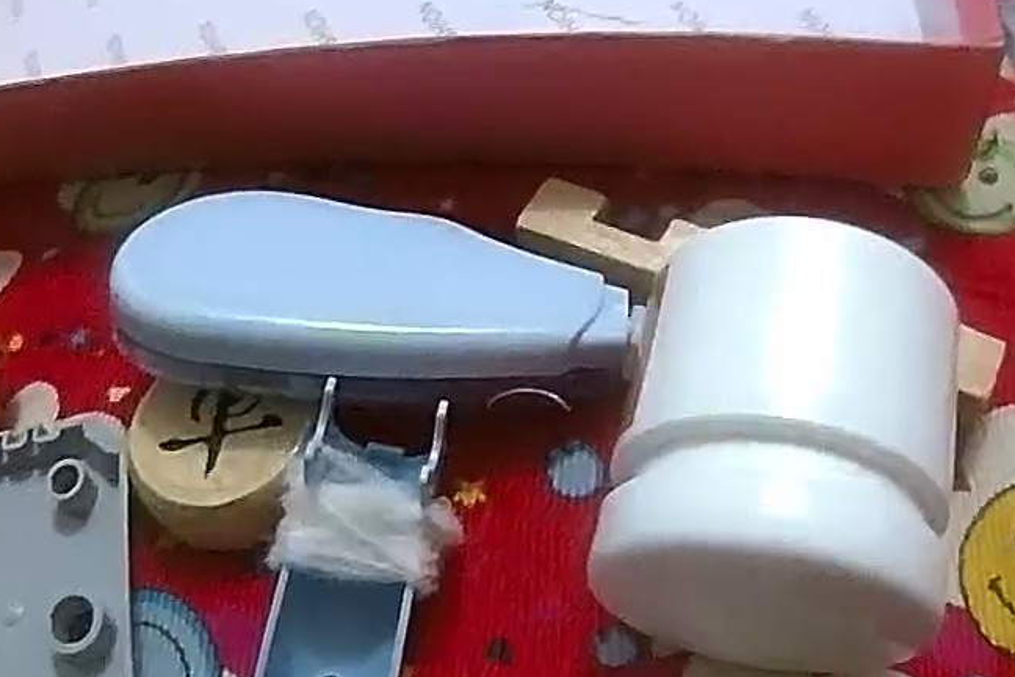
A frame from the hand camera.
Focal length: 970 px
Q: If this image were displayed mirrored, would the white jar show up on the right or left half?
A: left
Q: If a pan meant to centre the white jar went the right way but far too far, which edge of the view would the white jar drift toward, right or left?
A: left
